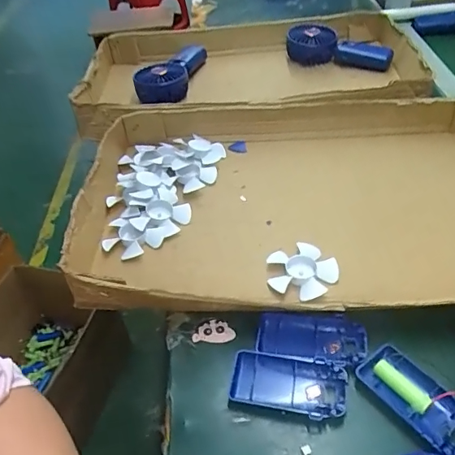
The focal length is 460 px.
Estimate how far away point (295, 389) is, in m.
0.38
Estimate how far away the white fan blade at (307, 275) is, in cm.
47.5
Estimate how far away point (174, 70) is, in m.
0.77
